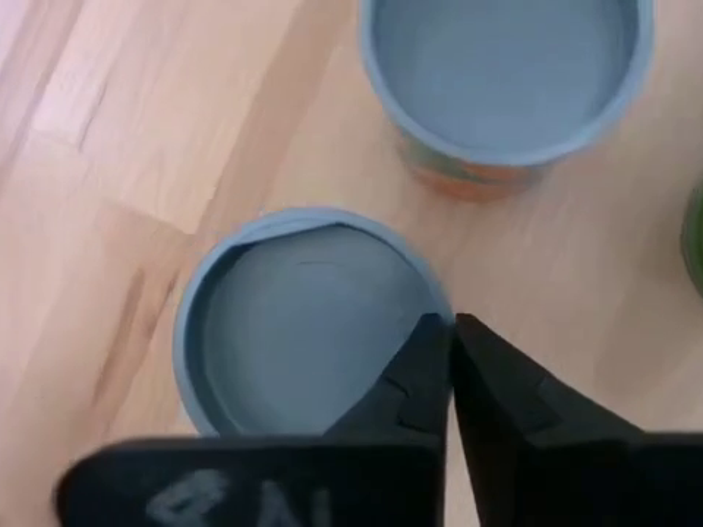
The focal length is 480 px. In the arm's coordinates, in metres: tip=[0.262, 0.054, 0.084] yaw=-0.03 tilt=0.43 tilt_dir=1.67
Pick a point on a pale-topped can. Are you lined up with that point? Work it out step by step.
Pale-topped can: pixel (303, 330)
Going straight down, the gripper lands at: (440, 321)
Gap right in the picture ≈ -0.034 m
Gap up in the picture ≈ 0.003 m
Picture right, in the arm's axes = (cos(yaw), sin(yaw)) = (cos(-0.03), sin(-0.03)) = (1.000, -0.030)
Picture up, in the arm's axes = (-sin(yaw), cos(yaw)) = (0.030, 1.000)
Move = gap right · picture right + gap up · picture up = -0.034 · (1.000, -0.030) + 0.003 · (0.030, 1.000) = (-0.034, 0.004) m
Target = tip + move = (0.262, 0.054) + (-0.034, 0.004) = (0.228, 0.058) m
Length of the move = √((-0.034)² + 0.004²) = 0.034 m
Lined up (within 0.02 m)? 0.034 ≥ 0.02, so no
